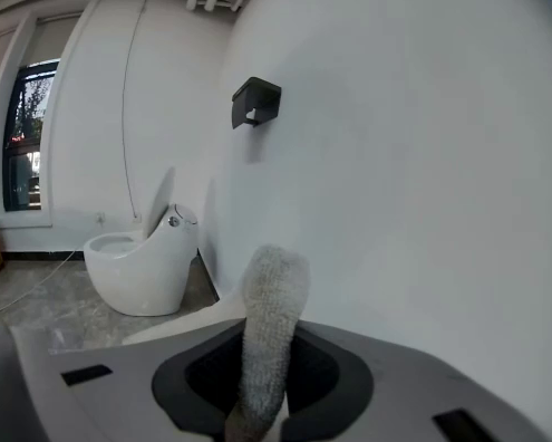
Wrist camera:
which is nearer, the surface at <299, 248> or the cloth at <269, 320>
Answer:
The cloth at <269, 320>.
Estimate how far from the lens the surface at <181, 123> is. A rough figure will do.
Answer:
146 cm.
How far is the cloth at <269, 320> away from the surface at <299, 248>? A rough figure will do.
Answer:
40 cm.
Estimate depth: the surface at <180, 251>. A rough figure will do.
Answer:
83 cm.
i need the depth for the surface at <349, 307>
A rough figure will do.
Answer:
33 cm.
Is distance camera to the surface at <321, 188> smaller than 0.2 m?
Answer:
No.
